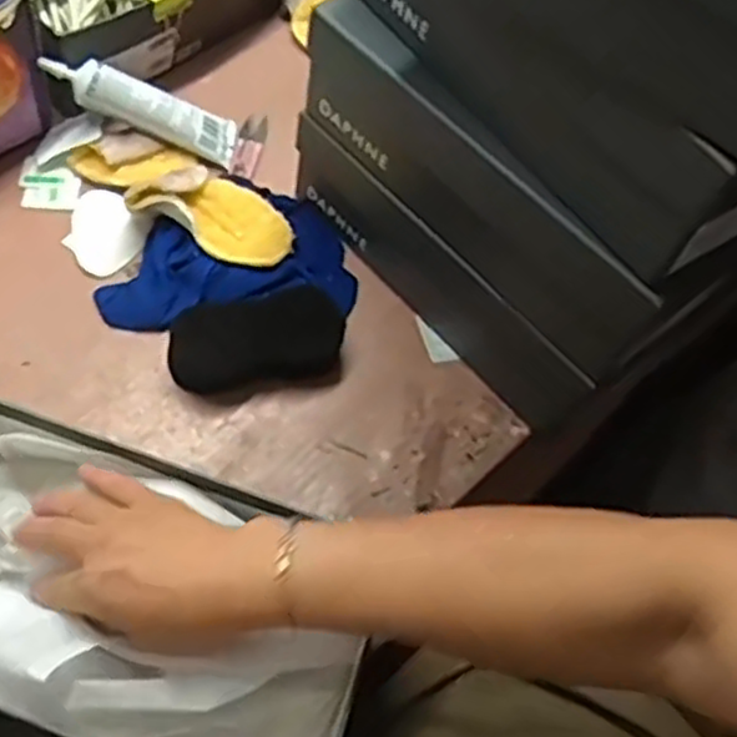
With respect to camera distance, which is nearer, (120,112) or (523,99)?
(523,99)

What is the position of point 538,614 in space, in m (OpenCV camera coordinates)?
(0.072, 0.107, 0.400)

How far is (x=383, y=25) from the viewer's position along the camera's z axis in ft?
1.880

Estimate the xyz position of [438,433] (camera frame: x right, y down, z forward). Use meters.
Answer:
(0.048, 0.046, 0.653)

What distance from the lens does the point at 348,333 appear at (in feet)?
2.225

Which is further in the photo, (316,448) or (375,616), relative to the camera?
(316,448)

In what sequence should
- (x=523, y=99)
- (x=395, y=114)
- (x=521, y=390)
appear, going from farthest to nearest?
(x=521, y=390)
(x=395, y=114)
(x=523, y=99)

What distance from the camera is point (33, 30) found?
65.3 cm

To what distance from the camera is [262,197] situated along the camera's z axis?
0.710 m

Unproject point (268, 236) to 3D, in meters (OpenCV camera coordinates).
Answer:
(-0.080, -0.104, 0.688)

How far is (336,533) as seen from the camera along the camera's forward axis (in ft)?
1.423

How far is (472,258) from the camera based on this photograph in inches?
23.83

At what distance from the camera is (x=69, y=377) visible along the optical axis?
633 mm

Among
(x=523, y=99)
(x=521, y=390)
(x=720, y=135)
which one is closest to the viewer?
(x=720, y=135)

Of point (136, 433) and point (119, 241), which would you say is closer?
point (136, 433)

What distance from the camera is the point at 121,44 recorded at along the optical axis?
2.319ft

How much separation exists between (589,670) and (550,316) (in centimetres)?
23.9

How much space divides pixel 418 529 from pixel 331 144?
34.1 centimetres

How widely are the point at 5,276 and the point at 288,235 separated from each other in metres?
0.226

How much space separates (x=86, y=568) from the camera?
450 mm

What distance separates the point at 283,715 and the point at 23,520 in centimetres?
19.1

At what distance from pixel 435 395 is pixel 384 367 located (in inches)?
1.71

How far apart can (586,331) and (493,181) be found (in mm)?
108
